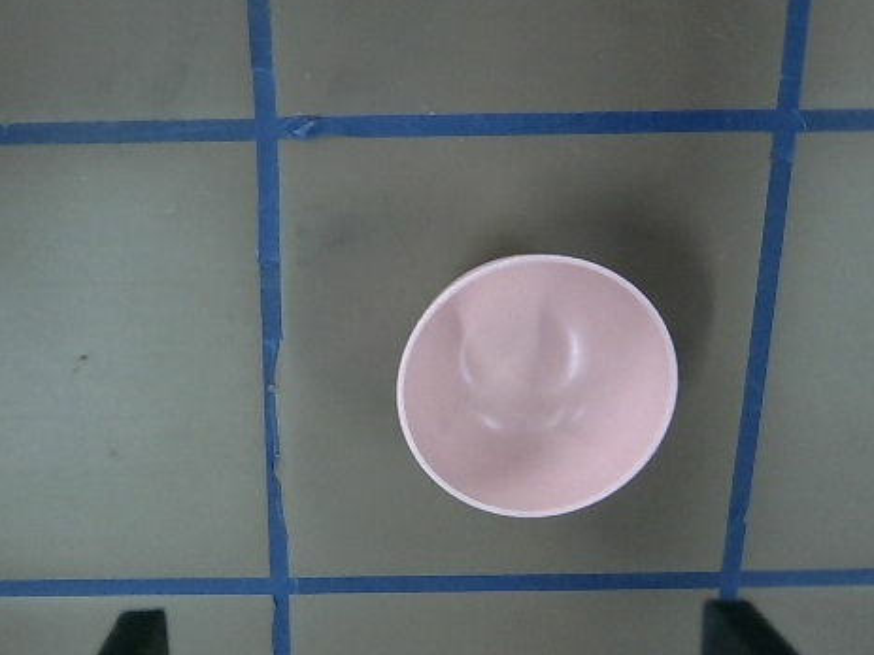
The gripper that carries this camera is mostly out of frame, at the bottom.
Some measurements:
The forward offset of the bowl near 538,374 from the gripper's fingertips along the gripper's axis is 26.5 cm.
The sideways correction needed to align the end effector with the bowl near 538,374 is 7.0 cm to the right.
